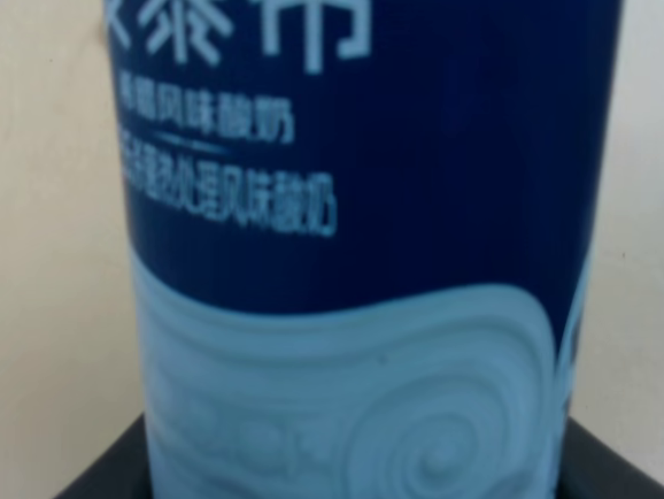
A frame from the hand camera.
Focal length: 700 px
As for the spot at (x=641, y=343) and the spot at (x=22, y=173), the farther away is the spot at (x=22, y=173).
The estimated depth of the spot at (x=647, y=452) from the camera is 12.8 inches.
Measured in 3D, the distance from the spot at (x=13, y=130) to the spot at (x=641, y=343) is 15.5 inches.
